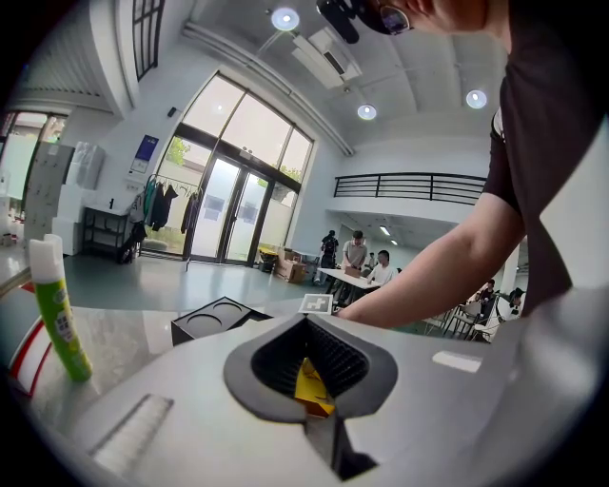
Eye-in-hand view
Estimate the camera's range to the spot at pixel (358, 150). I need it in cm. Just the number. 452
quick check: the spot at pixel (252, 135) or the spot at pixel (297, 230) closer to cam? spot at pixel (252, 135)
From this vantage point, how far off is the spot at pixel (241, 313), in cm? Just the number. 37
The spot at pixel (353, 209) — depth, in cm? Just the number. 421
